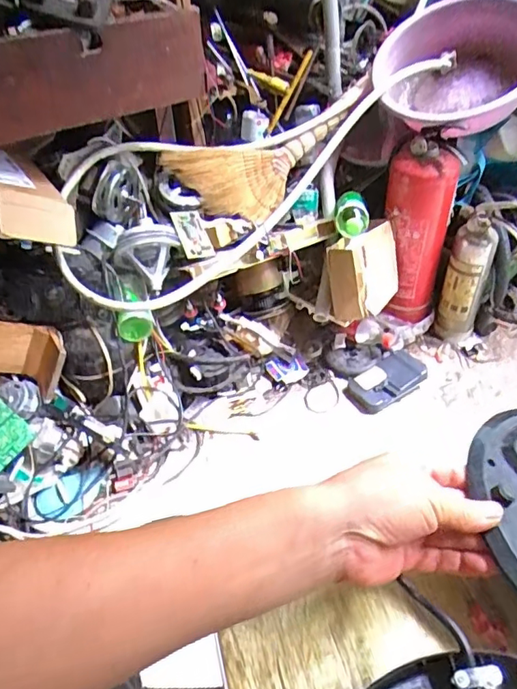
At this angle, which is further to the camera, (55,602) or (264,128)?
(264,128)

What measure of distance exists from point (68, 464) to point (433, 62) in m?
1.157

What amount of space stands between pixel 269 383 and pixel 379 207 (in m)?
0.535

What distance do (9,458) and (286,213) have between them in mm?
721

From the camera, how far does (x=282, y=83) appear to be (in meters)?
1.287

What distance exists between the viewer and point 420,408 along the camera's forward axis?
1.205 metres

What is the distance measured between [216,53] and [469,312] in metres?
0.814

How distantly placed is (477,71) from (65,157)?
92.4cm

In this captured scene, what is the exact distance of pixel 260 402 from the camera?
121.8cm

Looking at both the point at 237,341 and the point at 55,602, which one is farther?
the point at 237,341

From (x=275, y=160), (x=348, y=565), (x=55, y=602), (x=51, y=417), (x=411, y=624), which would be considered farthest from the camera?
(x=275, y=160)

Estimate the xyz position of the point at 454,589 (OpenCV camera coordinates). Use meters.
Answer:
(0.146, 0.182, 0.405)

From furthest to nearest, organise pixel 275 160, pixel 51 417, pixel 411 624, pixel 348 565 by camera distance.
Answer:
pixel 275 160 > pixel 51 417 > pixel 411 624 > pixel 348 565

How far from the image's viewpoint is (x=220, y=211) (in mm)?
1175

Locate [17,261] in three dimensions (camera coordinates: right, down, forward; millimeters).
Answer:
(-453, -156, 1024)

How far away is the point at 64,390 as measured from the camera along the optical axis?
3.840ft

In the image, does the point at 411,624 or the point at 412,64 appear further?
the point at 412,64

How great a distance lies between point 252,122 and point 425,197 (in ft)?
1.396

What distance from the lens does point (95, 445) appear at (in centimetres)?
103.9

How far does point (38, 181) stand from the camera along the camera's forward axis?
0.995 m

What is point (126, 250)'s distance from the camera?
104.3 centimetres

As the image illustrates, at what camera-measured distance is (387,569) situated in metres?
0.347

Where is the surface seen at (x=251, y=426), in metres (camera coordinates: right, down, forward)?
(-0.015, 0.175, 1.171)
